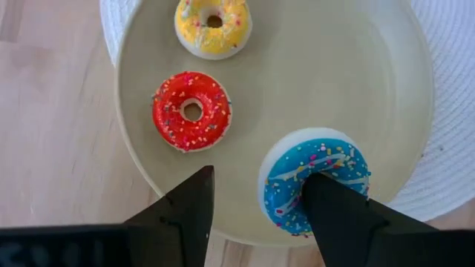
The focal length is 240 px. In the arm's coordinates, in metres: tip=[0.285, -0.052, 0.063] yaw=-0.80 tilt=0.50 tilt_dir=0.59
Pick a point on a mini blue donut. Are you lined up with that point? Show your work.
Mini blue donut: at (292, 162)
Where the gripper would land: (261, 178)
Offset right in the picture ~ 0.008 m
Offset up in the picture ~ 0.006 m
Picture right, in the arm's axes = (cos(yaw), sin(yaw)) = (cos(-0.80), sin(-0.80)) = (0.697, -0.717)
Picture up, in the arm's axes = (-sin(yaw), cos(yaw)) = (0.717, 0.697)
Move = offset right * picture right + offset up * picture up = 0.008 * (0.697, -0.717) + 0.006 * (0.717, 0.697) = (0.010, -0.002) m
New position = tip + move = (0.285, -0.052) + (0.010, -0.002) = (0.295, -0.054) m
Length of the move = sqrt(0.010**2 + (-0.002)**2) = 0.010 m
Lined up (within 0.02 m)? 0.010 < 0.02, so yes
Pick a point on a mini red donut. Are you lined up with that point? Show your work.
Mini red donut: at (191, 111)
Where the gripper would land: (261, 178)
Offset right in the picture ~ -0.037 m
Offset up in the picture ~ 0.040 m
Picture right, in the arm's axes = (cos(yaw), sin(yaw)) = (cos(-0.80), sin(-0.80)) = (0.697, -0.717)
Picture up, in the arm's axes = (-sin(yaw), cos(yaw)) = (0.717, 0.697)
Move = offset right * picture right + offset up * picture up = -0.037 * (0.697, -0.717) + 0.040 * (0.717, 0.697) = (0.003, 0.054) m
New position = tip + move = (0.285, -0.052) + (0.003, 0.054) = (0.288, 0.002) m
Length of the move = sqrt(0.003**2 + 0.054**2) = 0.054 m
Lined up (within 0.02 m)? 0.054 >= 0.02, so no
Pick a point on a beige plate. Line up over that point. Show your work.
Beige plate: at (356, 74)
Where the gripper would land: (261, 178)
Offset right in the picture ~ 0.080 m
Offset up in the picture ~ 0.072 m
Picture right, in the arm's axes = (cos(yaw), sin(yaw)) = (cos(-0.80), sin(-0.80)) = (0.697, -0.717)
Picture up, in the arm's axes = (-sin(yaw), cos(yaw)) = (0.717, 0.697)
Move = offset right * picture right + offset up * picture up = 0.080 * (0.697, -0.717) + 0.072 * (0.717, 0.697) = (0.107, -0.007) m
New position = tip + move = (0.285, -0.052) + (0.107, -0.007) = (0.392, -0.059) m
Length of the move = sqrt(0.107**2 + (-0.007)**2) = 0.107 m
Lined up before moving (within 0.02 m)? 0.107 >= 0.02, so no
